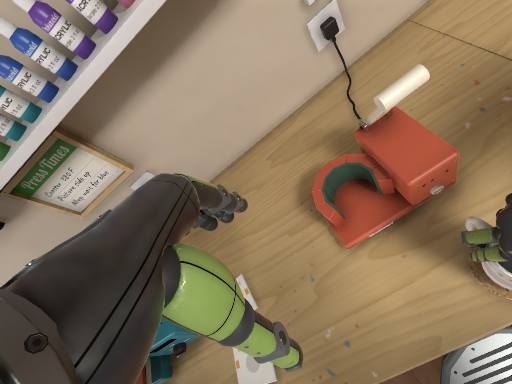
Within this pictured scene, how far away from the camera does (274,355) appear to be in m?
0.131

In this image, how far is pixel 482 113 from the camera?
1.626 feet

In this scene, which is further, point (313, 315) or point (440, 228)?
point (313, 315)

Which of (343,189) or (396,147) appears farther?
(343,189)

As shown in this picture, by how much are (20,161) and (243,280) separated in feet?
1.695

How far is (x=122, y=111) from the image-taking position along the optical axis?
0.613m

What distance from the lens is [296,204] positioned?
0.647 meters

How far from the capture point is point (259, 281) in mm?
617

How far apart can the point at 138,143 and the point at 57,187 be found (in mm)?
252

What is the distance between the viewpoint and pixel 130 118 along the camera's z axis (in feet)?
2.073

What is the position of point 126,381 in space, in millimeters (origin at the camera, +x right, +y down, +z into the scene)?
(-35, 51, 68)

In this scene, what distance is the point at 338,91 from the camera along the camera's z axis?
0.720 metres

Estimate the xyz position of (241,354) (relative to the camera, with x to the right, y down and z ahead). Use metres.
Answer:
(-0.033, 0.365, 0.562)

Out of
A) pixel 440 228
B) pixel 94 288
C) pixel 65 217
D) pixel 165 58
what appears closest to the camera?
pixel 94 288

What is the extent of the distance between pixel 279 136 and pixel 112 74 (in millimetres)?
459

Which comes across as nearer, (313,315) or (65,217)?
(313,315)

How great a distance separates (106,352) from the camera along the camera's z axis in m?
0.061

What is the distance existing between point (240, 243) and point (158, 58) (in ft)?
1.621

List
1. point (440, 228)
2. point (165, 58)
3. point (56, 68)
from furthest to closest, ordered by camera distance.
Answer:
1. point (165, 58)
2. point (440, 228)
3. point (56, 68)

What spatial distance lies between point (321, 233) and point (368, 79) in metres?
0.442

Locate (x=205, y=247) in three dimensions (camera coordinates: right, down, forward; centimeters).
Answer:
(-15.4, 16.9, 76.2)

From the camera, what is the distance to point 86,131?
618mm

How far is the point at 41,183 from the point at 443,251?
93.4 centimetres
